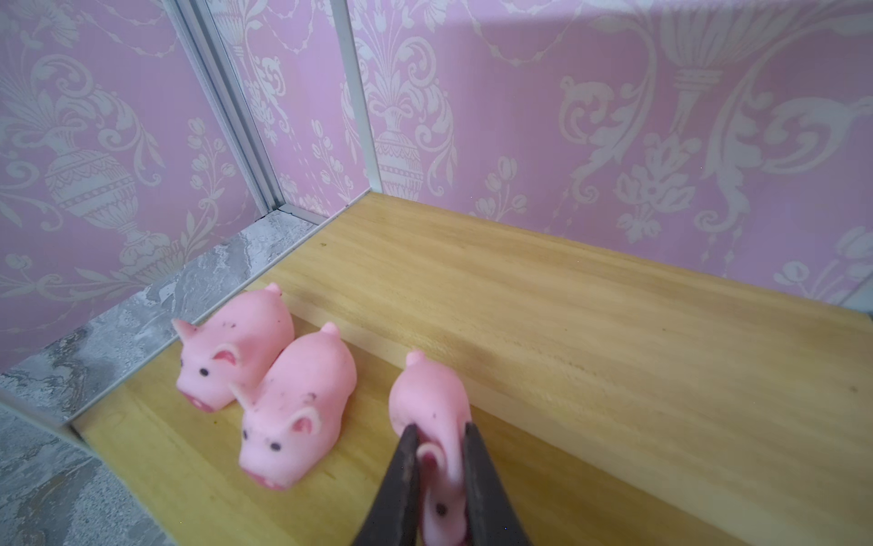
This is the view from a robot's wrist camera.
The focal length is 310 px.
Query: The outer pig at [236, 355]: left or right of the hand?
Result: Pretty sure it's left.
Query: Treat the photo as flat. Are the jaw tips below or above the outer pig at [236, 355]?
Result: The jaw tips appear below the outer pig at [236, 355] in the photo.
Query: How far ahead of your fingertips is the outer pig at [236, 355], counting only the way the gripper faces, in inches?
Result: 0.9 inches ahead.
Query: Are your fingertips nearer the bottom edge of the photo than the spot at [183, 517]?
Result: No.
